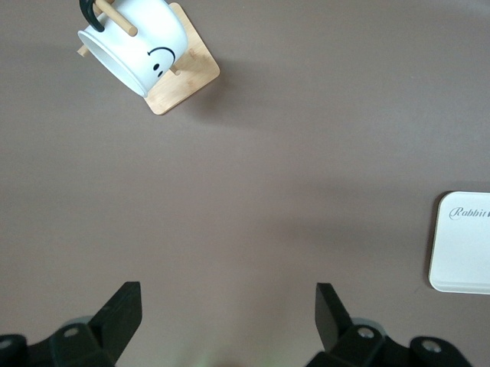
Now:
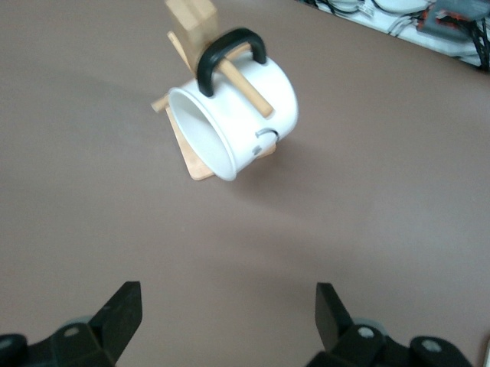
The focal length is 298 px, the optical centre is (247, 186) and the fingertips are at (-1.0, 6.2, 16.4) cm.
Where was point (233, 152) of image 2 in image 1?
[134, 73]
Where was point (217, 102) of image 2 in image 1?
[107, 34]
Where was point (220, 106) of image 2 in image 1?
[110, 37]
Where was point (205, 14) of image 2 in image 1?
out of view
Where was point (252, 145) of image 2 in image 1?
[150, 64]
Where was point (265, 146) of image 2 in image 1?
[163, 62]
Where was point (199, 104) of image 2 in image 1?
[94, 39]
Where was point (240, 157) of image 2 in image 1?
[143, 76]
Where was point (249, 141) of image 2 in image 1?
[144, 60]
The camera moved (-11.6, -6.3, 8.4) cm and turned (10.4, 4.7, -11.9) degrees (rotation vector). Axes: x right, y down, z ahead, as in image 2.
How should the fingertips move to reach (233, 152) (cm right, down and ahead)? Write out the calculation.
Match in image 1: (134, 73)
Lens distortion: small
With the camera's turn undone = (134, 73) rotated by (-10.4, -4.7, 11.9) degrees = (133, 106)
Shift in x = 133 − 233 = -100 px
Pixels from centre = 133 − 247 = -114 px
Depth = (focal length × move right − pixels from centre × move ahead) / shift = (298 × (-11.6) − (-114) × 8.4) / (-100) = (-3456.8 − (-957.6)) / (-100) = -2499.2 / (-100) = 25.0 cm
Right of the camera = (x − centre x) × depth / focal length = (233 − 247) × 25.0 / 298 = -1.2 cm
Down from the camera = (y − centre y) × depth / focal length = (152 − 186) × 25.0 / 298 = -2.9 cm
Offset = (right, down, depth) − fingertips = (-1.2, -2.9, 25.0) − (-1.0, 6.2, 16.4) = (-0.2, -9.1, 8.6) cm
Between the fingers? no
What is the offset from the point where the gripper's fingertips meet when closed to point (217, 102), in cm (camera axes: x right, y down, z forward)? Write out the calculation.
Match in image 1: (107, 34)
Lens distortion: small
With the camera's turn undone = (107, 34) rotated by (-10.4, -4.7, 11.9) degrees = (117, 66)
Shift in x = 117 − 217 = -100 px
Pixels from centre = 117 − 247 = -130 px
Depth = (focal length × move right − pixels from centre × move ahead) / shift = (298 × (-11.6) − (-130) × 8.4) / (-100) = (-3456.8 − (-1092)) / (-100) = -2364.8 / (-100) = 23.6 cm
Right of the camera = (x − centre x) × depth / focal length = (217 − 247) × 23.6 / 298 = -2.4 cm
Down from the camera = (y − centre y) × depth / focal length = (102 − 186) × 23.6 / 298 = -6.7 cm
Offset = (right, down, depth) − fingertips = (-2.4, -6.7, 23.6) − (-1.0, 6.2, 16.4) = (-1.4, -12.9, 7.2) cm
Between the fingers? no
